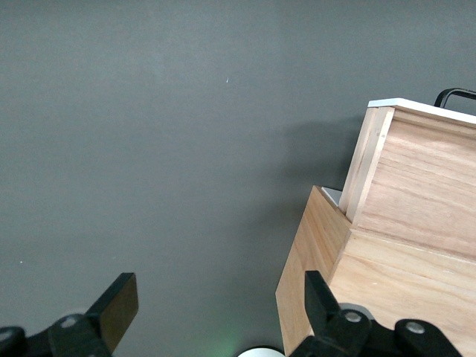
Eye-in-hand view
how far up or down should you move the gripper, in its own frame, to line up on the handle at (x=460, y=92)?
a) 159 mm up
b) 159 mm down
a)
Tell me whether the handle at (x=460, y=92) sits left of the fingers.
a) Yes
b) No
b)
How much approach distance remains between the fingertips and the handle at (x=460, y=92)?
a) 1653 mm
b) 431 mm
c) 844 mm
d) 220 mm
d)
